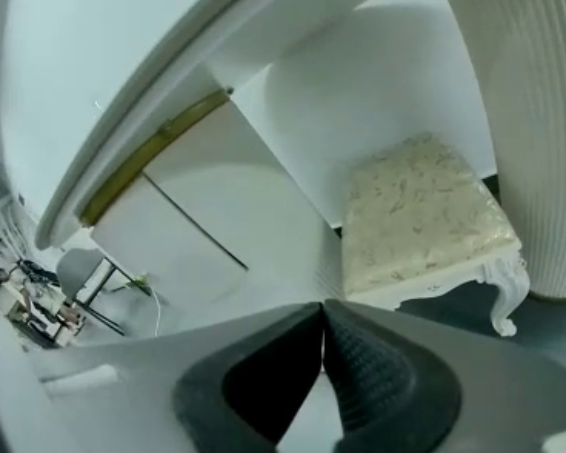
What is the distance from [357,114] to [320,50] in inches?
8.35

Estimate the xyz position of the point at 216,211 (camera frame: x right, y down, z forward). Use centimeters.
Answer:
(-10.1, -2.1, 35.3)

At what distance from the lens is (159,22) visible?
0.110 meters

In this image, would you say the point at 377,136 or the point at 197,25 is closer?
the point at 197,25

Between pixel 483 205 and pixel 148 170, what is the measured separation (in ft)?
1.501

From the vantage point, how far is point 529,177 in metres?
0.234

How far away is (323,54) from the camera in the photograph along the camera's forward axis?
50.9 centimetres

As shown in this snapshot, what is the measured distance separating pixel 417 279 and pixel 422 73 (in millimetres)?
529

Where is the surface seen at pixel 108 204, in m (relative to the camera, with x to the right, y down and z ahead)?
(-0.244, -0.022, 0.295)

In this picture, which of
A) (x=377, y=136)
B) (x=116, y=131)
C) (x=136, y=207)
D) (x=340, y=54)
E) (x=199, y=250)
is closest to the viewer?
(x=116, y=131)

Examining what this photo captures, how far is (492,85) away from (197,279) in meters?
0.531

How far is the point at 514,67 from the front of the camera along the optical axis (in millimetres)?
143

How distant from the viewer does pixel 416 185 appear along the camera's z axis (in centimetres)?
34.9

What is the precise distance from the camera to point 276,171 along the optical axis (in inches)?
17.40

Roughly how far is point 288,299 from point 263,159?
0.273 m

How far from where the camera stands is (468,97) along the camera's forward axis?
0.445 m

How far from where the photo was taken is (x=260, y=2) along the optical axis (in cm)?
10.4

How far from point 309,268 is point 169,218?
27.8cm

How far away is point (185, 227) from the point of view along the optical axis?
0.337 meters

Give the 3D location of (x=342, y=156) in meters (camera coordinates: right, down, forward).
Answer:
(0.190, -0.226, 0.711)

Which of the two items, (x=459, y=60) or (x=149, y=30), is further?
(x=459, y=60)

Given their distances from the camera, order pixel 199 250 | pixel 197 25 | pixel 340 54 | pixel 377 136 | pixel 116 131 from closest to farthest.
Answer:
pixel 197 25, pixel 116 131, pixel 199 250, pixel 340 54, pixel 377 136

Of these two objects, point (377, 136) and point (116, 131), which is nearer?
point (116, 131)
